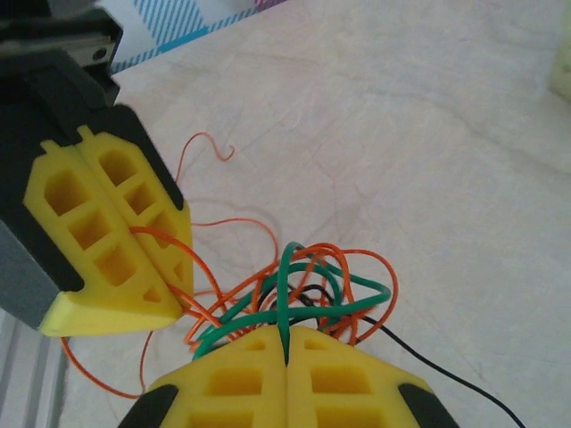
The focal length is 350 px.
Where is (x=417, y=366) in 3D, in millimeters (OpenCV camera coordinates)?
(75, 83, 191)

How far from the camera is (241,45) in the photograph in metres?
0.469

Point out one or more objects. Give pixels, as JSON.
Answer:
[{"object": "green strand", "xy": [283, 286]}]

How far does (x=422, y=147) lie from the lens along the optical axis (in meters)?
0.282

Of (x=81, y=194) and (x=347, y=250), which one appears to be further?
(x=347, y=250)

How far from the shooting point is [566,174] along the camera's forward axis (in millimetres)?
234

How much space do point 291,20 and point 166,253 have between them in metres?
0.458

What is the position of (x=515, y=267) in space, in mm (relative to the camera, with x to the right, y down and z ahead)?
(140, 31, 208)

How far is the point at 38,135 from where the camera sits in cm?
8.9

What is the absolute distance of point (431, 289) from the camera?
0.701ft

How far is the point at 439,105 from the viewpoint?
0.304 metres

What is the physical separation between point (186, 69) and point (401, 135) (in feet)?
1.032

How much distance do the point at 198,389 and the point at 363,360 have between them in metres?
0.033

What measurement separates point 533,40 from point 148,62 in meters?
0.477

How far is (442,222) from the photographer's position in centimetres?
23.8

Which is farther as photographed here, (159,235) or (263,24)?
(263,24)

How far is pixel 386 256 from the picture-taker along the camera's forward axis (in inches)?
9.23
